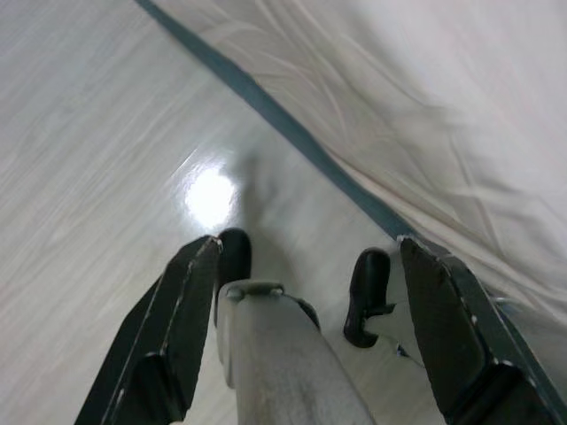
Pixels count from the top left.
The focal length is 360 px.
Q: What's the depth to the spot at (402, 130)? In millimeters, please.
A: 314 millimeters
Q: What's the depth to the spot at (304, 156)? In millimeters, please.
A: 655 millimeters
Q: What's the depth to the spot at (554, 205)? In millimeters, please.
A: 296 millimeters
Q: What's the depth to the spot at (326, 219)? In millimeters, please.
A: 660 millimeters
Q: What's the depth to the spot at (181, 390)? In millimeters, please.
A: 77 millimeters
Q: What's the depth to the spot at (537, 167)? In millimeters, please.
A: 289 millimeters
